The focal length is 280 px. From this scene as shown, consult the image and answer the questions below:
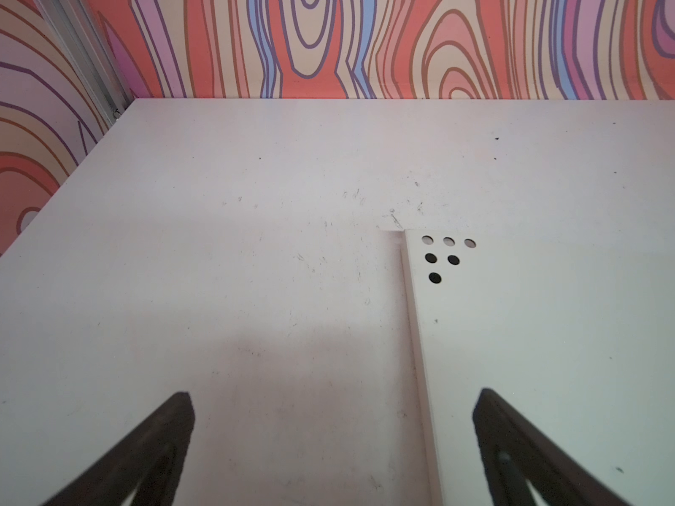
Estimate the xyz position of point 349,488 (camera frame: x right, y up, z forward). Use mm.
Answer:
(5, -103, 135)

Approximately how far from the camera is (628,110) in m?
0.366

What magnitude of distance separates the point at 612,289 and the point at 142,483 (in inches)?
10.56

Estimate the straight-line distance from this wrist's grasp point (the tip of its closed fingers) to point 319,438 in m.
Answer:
0.065

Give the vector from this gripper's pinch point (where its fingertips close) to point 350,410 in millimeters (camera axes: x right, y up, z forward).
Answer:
(11, -30, 59)

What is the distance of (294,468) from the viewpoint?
0.138 m

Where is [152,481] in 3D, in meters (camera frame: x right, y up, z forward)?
(-0.052, -0.060, 0.079)

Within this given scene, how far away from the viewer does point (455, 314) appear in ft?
0.585

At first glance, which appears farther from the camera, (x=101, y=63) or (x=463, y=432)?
(x=101, y=63)

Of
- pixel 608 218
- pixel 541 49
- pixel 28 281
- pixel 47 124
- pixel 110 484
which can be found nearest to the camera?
pixel 110 484

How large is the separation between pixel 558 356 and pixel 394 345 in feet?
0.310

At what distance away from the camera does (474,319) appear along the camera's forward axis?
0.180 meters

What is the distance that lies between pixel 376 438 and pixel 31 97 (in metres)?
0.443

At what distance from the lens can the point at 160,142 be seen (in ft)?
0.987

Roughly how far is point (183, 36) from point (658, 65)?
2.060 ft

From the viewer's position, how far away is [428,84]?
0.397 metres

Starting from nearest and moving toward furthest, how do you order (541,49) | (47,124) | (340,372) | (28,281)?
(340,372)
(28,281)
(47,124)
(541,49)

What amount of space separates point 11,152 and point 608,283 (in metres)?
0.523

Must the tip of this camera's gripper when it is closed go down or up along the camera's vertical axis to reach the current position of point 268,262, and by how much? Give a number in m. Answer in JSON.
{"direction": "up", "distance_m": 0.043}

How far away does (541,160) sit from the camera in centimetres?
29.7

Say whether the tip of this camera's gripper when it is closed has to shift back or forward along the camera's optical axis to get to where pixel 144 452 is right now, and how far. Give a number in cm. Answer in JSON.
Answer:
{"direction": "back", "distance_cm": 2.4}

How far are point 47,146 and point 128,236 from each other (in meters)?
0.201

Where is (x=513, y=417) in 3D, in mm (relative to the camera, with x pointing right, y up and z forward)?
(48, -42, 81)

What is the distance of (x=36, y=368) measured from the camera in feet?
0.527

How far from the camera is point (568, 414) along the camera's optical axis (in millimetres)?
152

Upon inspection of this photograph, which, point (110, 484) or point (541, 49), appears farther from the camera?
point (541, 49)

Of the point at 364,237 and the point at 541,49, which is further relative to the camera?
the point at 541,49
